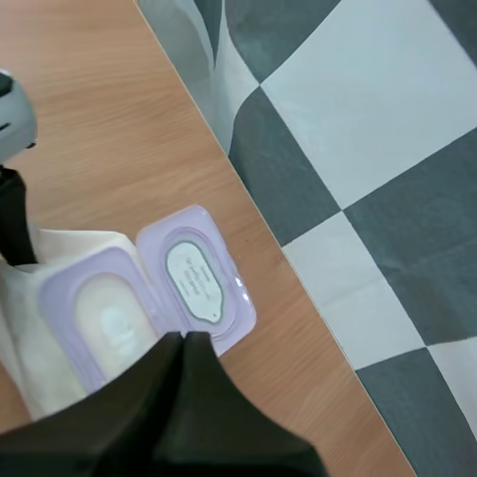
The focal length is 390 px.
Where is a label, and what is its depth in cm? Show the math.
Pixel: (192, 275)
Edge pixels: (175, 244), (217, 322)
Span in pixels = √((217 - 175)² + (322 - 244)²) = 89 px
Real span ≈ 6.8 cm
Distance from the camera = focal length × real span / span in pixels = 390 × 6.8 / 89 = 29.8 cm
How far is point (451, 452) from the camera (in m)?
0.37
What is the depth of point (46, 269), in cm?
23.8
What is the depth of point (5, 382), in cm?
27.8
